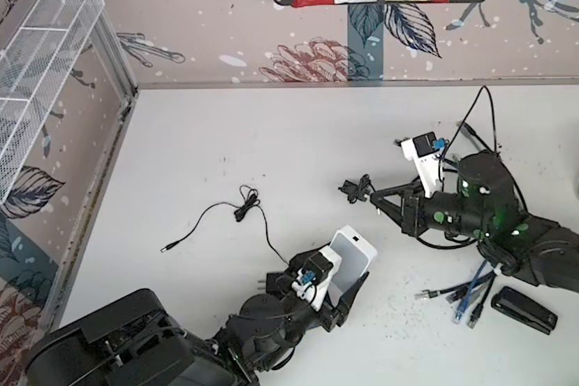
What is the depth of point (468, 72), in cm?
128.1
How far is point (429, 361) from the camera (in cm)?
83.5
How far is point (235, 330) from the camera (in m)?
0.629
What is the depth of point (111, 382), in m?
0.452
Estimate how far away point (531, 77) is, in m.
1.294
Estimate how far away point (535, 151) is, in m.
1.107
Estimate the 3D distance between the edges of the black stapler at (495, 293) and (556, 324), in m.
0.108
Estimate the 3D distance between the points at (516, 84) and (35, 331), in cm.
115.7
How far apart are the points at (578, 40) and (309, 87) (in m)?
0.663
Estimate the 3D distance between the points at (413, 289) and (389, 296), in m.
0.045
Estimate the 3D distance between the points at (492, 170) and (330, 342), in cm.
41.9
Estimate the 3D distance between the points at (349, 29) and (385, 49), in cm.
10.4
